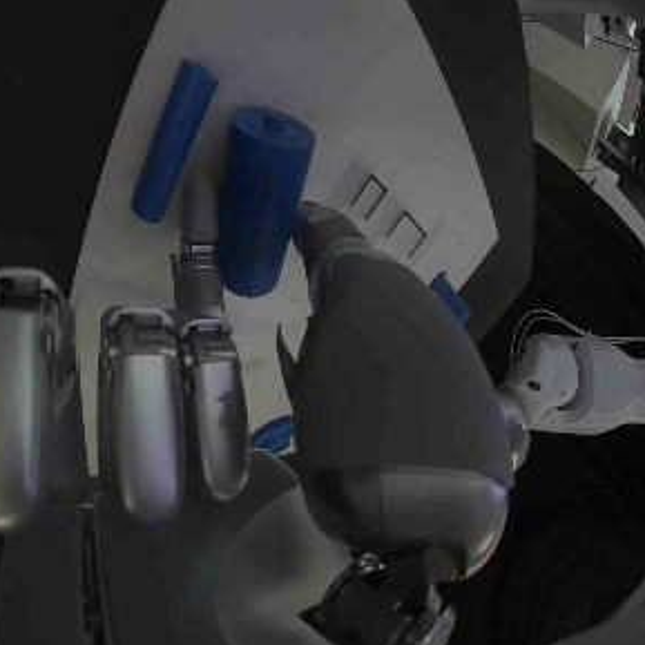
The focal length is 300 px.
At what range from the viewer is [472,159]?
0.719ft

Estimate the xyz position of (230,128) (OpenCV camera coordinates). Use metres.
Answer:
(-0.032, -0.058, 0.098)

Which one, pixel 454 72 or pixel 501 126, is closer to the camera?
pixel 454 72

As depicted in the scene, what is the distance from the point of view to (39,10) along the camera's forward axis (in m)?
0.041

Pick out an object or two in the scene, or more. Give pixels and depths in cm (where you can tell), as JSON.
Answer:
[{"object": "thick blue cylinder", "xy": [255, 193]}, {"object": "thinner blue rod", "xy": [175, 141], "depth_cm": 8.3}]

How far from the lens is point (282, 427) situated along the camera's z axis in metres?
0.324

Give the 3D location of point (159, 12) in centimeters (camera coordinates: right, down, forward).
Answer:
(-4.9, -8.2, 6.6)

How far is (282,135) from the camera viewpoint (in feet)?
0.334

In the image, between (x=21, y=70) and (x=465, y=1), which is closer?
(x=21, y=70)

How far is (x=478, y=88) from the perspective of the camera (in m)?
0.177

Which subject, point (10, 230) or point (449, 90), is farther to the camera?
point (449, 90)

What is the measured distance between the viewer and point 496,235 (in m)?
0.350

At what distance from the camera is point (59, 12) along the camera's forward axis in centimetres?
4.6

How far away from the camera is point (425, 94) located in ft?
0.501

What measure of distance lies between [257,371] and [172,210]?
13.3cm

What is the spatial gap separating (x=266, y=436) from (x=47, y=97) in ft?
1.002

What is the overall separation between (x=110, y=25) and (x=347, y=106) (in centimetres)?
10.6

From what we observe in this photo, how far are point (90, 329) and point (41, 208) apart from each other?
5.5 cm
